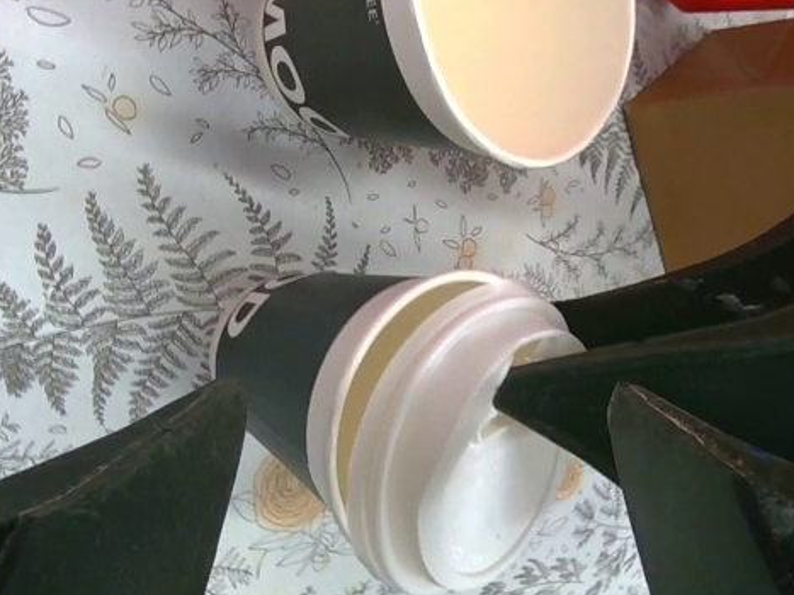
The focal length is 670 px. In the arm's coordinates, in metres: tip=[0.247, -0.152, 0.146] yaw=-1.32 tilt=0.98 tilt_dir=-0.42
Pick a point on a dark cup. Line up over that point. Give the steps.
Dark cup: pixel (286, 354)
Where the gripper would land: (360, 375)
Error right in the picture ≈ 0.000 m
Error up in the picture ≈ 0.000 m
Picture right, in the arm's axes = (cos(yaw), sin(yaw)) = (cos(-1.32), sin(-1.32)) = (0.248, -0.969)
Picture up, in the arm's axes = (-sin(yaw), cos(yaw)) = (0.969, 0.248)
Move = error right · picture right + error up · picture up = 0.000 · (0.248, -0.969) + 0.000 · (0.969, 0.248) = (0.000, 0.000) m
Target = tip + move = (0.247, -0.152) + (0.000, 0.000) = (0.247, -0.152) m
Distance to move = √(0.000² + 0.000²) = 0.000 m
Already lined up (within 0.02 m)? 0.000 < 0.02, so yes
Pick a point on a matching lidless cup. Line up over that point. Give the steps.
Matching lidless cup: pixel (499, 5)
Where the gripper would land: (360, 375)
Error right in the picture ≈ 0.053 m
Error up in the picture ≈ 0.099 m
Picture right, in the arm's axes = (cos(yaw), sin(yaw)) = (cos(-1.32), sin(-1.32)) = (0.248, -0.969)
Picture up, in the arm's axes = (-sin(yaw), cos(yaw)) = (0.969, 0.248)
Move = error right · picture right + error up · picture up = 0.053 · (0.248, -0.969) + 0.099 · (0.969, 0.248) = (0.109, -0.027) m
Target = tip + move = (0.247, -0.152) + (0.109, -0.027) = (0.356, -0.179) m
Distance to move = √(0.109² + (-0.027)²) = 0.112 m
Already lined up (within 0.02 m)? 0.112 ≥ 0.02, so no
